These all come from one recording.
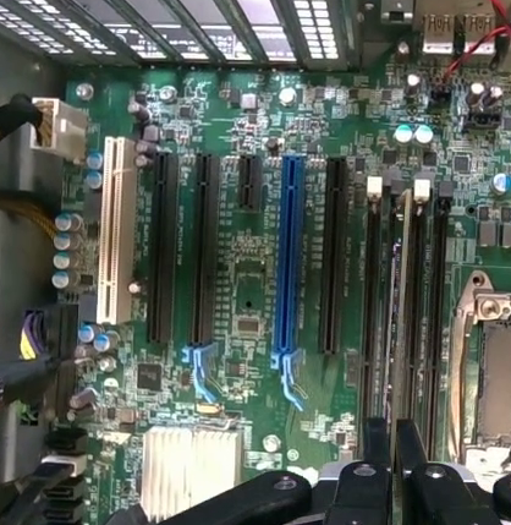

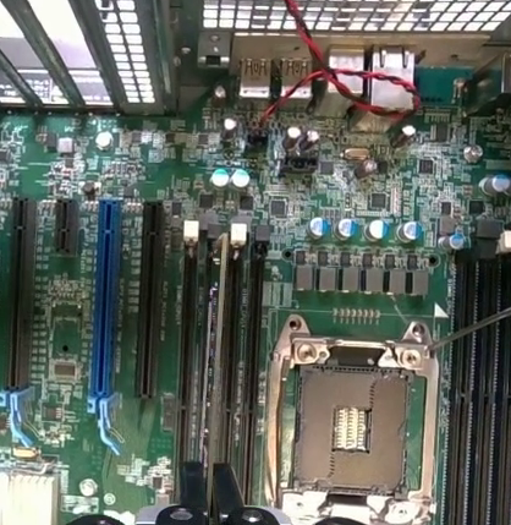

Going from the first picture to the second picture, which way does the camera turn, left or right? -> right
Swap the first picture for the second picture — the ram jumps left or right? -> left
